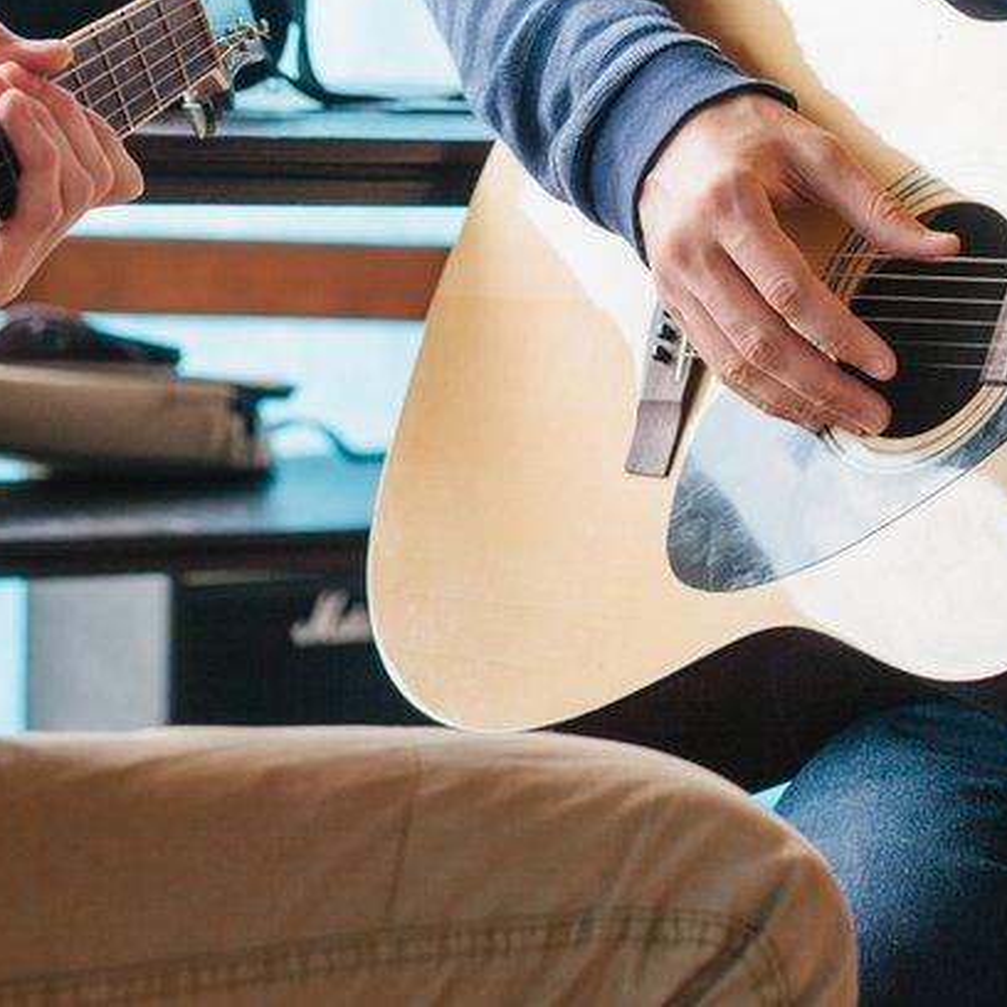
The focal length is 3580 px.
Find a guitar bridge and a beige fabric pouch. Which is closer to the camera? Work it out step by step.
Guitar bridge: at (662, 398), depth ≈ 178.6 cm
Beige fabric pouch: at (75, 410), depth ≈ 227.2 cm
Comparison: 178.6 < 227.2
Closer to the camera: guitar bridge
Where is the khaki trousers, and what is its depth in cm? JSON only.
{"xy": [248, 874], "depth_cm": 143.2}
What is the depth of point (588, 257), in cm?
186.6
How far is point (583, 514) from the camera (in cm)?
180.7
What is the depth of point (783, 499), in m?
1.706
